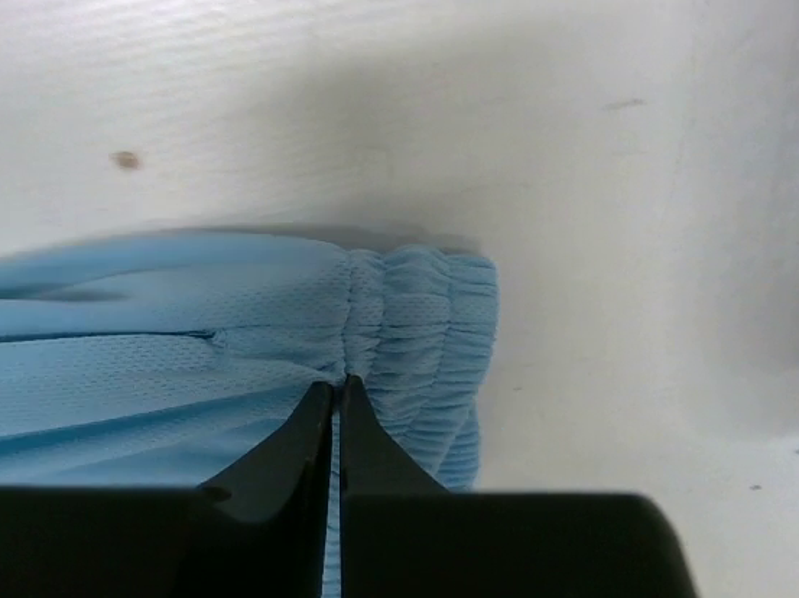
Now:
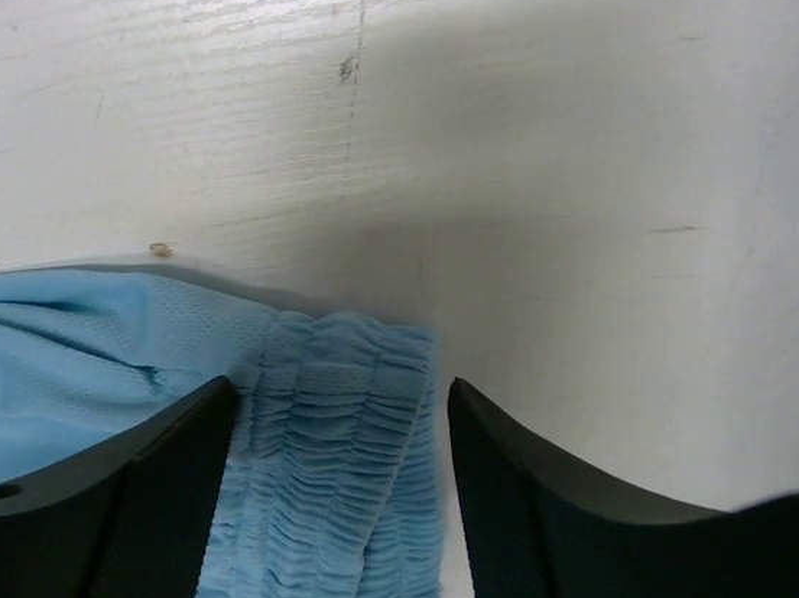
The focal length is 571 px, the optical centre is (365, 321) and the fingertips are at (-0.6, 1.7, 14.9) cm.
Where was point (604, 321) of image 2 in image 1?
[567, 204]
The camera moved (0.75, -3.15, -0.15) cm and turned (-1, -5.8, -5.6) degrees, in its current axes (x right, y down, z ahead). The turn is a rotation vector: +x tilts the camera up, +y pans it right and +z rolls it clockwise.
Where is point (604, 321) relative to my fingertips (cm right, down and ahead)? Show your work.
In image 1: (567, 204)
Lens distortion: small
With the camera's turn undone = (567, 204) rotated by (1, 5.8, 5.6) degrees = (647, 212)
Parallax in y = 212 - 321 = -109 px
Pixels from centre = 212 - 321 = -109 px
Depth = (focal length * move down - pixels from centre * move ahead) / parallax = (571 * (-3.15) - (-109) * (-0.15)) / (-109) = (-1798.65 - 16.35) / (-109) = -1815 / (-109) = 16.7 cm
Right of the camera = (x - centre x) * depth / focal length = (604 - 365) * 16.7 / 571 = 7.0 cm
Down from the camera = (y - centre y) * depth / focal length = (321 - 321) * 16.7 / 571 = 0.0 cm
From the fingertips = (right, down, depth) - fingertips = (7.0, 0.0, 16.7) - (-0.6, 1.7, 14.9) = (7.6, -1.7, 1.8) cm
Between the fingers? no
